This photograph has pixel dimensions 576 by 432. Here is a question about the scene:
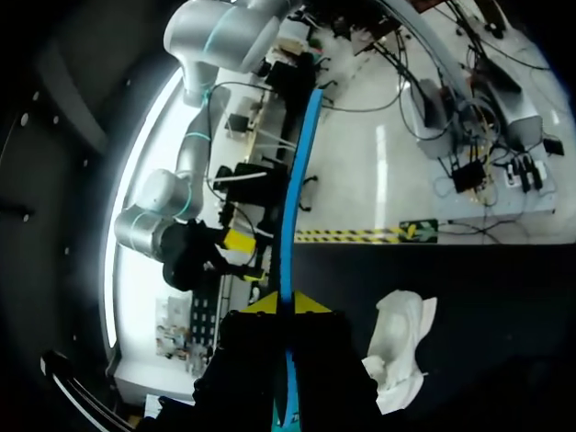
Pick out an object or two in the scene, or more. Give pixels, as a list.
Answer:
- insole (290, 205)

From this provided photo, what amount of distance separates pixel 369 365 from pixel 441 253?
0.782ft

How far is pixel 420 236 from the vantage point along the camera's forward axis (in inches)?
38.66

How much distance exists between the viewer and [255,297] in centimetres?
230.6

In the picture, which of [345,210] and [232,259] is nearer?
[345,210]

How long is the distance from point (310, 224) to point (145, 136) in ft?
9.30

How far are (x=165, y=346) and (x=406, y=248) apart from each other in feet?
12.22

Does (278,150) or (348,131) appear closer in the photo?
(348,131)

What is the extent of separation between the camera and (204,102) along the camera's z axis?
578 millimetres

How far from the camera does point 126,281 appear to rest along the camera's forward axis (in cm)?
218.8

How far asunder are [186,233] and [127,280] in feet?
10.71

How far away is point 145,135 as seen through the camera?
2.24m

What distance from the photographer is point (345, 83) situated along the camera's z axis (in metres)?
2.10

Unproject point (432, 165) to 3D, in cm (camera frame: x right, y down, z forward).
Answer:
(84.0, -29.6, 87.6)

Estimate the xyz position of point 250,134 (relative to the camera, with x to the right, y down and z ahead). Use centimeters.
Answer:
(-63.3, -137.4, 303.6)

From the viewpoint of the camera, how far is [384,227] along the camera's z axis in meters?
1.26

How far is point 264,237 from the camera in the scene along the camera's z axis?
293.1cm

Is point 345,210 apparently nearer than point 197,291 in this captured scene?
Yes
